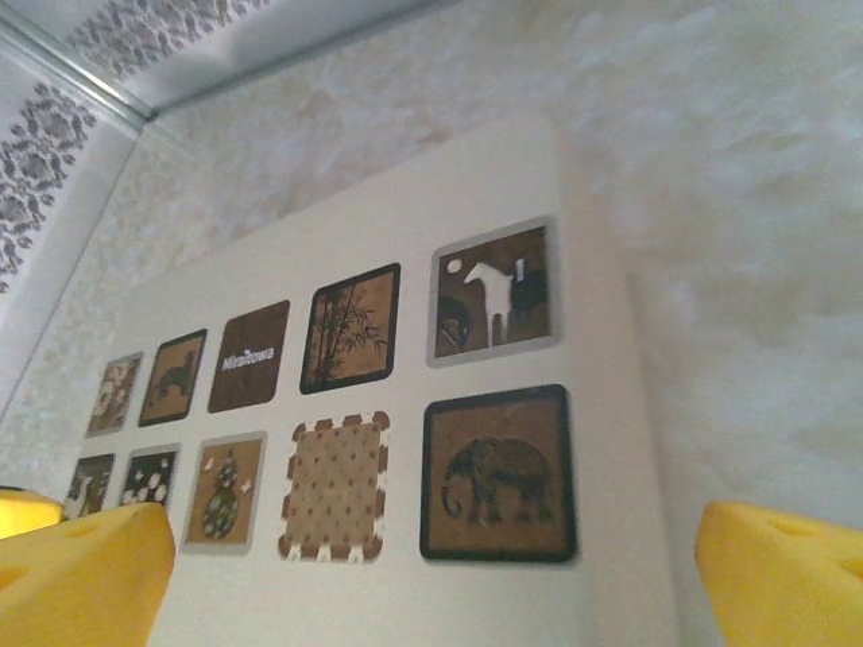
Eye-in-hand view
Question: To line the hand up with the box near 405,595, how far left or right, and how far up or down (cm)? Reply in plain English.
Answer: The end effector points straight at the box near 405,595 after shifting 1 cm left and 4 cm down.

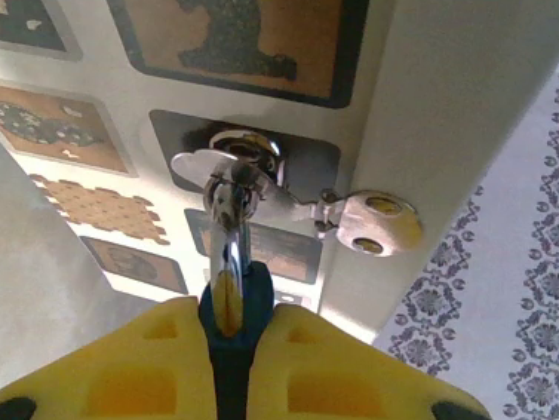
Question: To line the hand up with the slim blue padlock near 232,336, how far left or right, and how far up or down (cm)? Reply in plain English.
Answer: The end effector points straight at the slim blue padlock near 232,336 after shifting 0 cm left and 1 cm up.

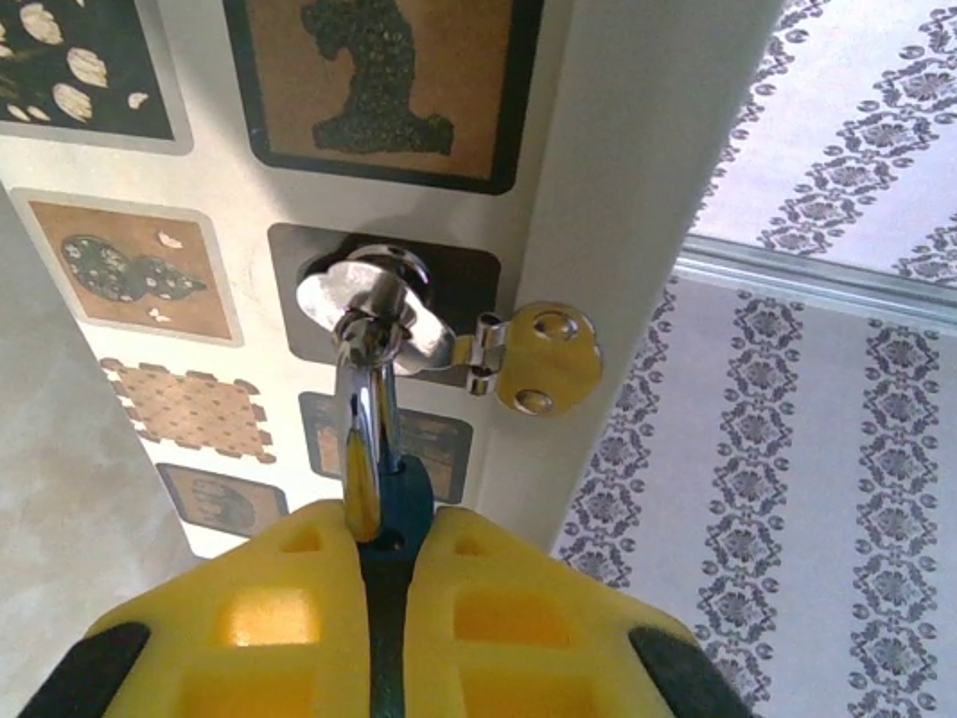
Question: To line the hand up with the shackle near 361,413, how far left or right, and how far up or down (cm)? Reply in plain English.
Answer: The end effector points straight at the shackle near 361,413 after shifting 0 cm left and 2 cm up.

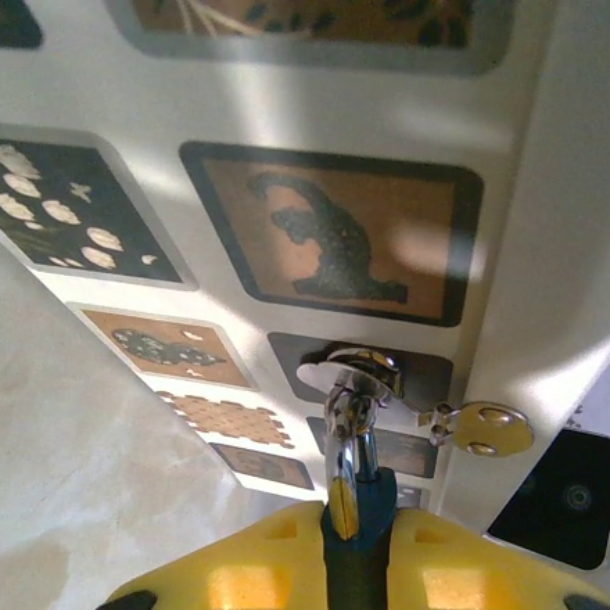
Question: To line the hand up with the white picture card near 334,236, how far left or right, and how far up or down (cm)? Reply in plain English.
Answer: The end effector points straight at the white picture card near 334,236 after shifting 0 cm left and 6 cm up.

